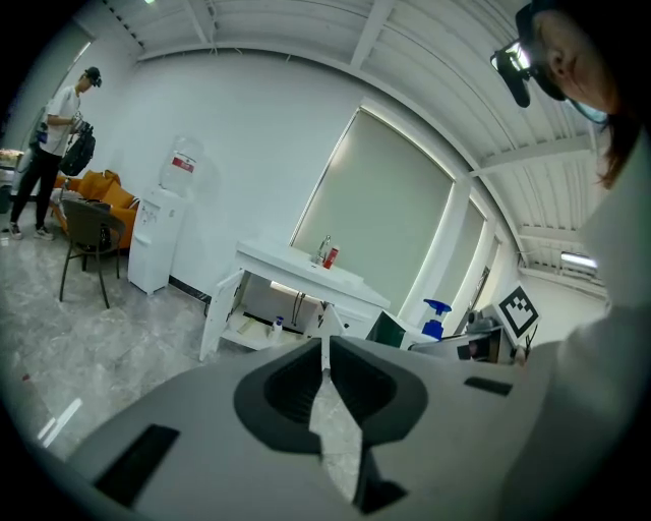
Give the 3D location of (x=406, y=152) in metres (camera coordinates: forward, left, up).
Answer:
(1.492, -0.976, 1.331)

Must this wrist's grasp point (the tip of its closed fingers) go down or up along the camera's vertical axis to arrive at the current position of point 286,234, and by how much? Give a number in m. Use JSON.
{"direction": "up", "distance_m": 0.299}

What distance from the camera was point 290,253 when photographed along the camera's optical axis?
1.137m

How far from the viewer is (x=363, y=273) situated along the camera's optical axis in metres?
1.659

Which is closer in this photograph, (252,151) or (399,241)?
(252,151)

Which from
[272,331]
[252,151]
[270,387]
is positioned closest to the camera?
[270,387]

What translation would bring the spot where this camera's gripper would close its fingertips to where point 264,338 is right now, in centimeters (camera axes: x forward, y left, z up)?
(85.3, 42.5, -47.3)

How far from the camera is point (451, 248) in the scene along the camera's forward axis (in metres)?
1.677

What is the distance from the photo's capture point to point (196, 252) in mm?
1174

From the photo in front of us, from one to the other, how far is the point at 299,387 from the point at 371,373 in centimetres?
3.9

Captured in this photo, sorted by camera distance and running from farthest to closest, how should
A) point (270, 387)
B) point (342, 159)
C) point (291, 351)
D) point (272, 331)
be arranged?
1. point (342, 159)
2. point (272, 331)
3. point (291, 351)
4. point (270, 387)

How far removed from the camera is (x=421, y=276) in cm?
179.9

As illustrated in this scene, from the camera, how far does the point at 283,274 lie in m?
0.846

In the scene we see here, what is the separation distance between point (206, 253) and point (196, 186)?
62.0 centimetres

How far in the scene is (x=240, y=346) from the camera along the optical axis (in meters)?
1.008

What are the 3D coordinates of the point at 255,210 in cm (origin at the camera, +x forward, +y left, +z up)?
(121.7, 59.5, 45.0)

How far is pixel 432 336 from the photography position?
7.13 inches

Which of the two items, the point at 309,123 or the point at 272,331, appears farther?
the point at 309,123

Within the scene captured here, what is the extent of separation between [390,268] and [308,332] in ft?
3.889

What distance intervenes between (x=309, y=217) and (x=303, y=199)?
0.195 m

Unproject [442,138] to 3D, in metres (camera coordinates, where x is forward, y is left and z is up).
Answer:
(1.368, -1.517, 1.597)

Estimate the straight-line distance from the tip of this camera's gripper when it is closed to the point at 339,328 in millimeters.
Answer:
654

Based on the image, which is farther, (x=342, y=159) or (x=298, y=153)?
(x=342, y=159)

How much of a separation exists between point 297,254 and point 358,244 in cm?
68.1

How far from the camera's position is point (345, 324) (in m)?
0.981

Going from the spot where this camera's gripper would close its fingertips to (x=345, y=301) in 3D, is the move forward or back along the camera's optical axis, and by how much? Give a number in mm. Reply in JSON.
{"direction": "forward", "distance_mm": 844}

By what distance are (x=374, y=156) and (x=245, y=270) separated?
167.9cm
